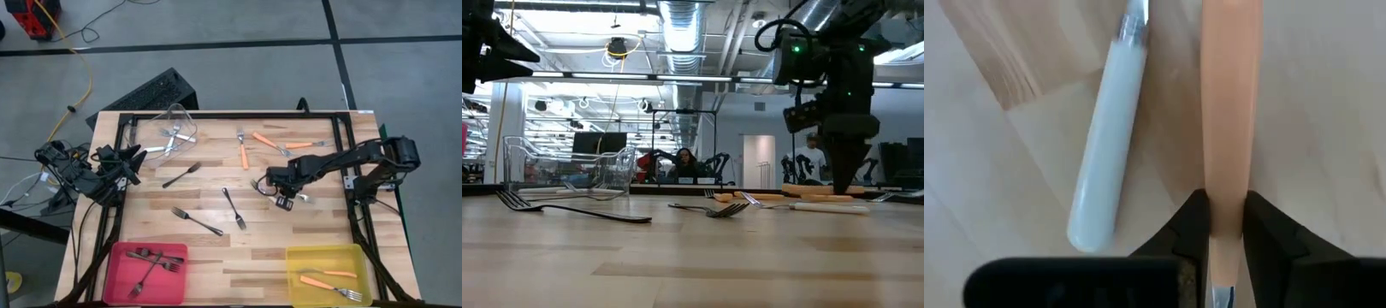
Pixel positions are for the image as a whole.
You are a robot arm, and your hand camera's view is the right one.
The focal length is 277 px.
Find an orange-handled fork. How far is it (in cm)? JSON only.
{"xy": [1227, 112], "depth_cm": 8.9}
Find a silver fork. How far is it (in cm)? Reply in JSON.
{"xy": [1105, 138], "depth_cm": 10.7}
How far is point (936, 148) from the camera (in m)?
0.11
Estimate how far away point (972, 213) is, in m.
0.12
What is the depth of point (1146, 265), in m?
0.03
